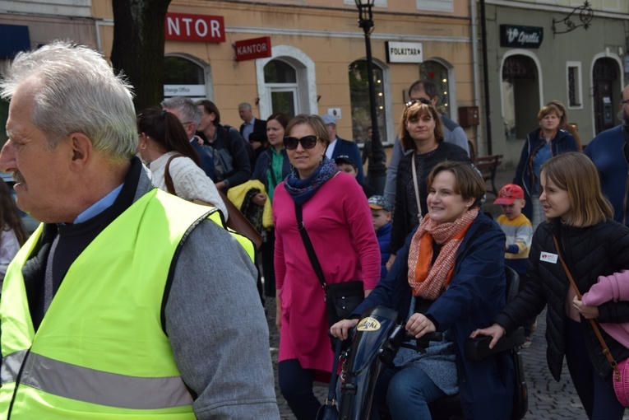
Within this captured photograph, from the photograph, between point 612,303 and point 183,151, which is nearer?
point 612,303

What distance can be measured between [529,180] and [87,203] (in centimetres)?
682

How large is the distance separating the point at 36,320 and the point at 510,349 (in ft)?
7.70

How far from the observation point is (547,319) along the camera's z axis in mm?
3803

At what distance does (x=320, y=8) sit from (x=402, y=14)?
2.96 m

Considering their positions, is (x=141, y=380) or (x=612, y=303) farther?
(x=612, y=303)

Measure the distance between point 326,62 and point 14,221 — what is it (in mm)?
13755

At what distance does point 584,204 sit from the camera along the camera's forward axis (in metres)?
3.64

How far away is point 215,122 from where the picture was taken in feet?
24.2

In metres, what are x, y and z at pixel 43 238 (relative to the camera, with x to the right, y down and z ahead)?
(-0.68, 0.07, 1.96)

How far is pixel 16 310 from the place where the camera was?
1.75 m

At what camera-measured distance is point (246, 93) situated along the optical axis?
15641 mm

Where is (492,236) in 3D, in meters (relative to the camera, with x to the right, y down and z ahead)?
(0.82, 0.12, 3.58)

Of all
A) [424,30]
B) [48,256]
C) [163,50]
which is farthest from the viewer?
[424,30]

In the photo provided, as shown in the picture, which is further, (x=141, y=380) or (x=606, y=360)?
(x=606, y=360)

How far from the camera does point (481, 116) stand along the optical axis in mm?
21859

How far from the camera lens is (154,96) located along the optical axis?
691cm

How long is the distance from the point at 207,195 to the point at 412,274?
4.20 ft

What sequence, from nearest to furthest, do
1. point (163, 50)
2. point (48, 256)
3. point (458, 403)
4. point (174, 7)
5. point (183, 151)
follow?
point (48, 256), point (458, 403), point (183, 151), point (163, 50), point (174, 7)

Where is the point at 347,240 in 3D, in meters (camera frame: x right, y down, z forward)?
(0.18, 0.16, 4.18)

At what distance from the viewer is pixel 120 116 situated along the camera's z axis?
1.74 meters

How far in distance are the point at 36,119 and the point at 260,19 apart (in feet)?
48.5

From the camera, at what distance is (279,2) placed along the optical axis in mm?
16344
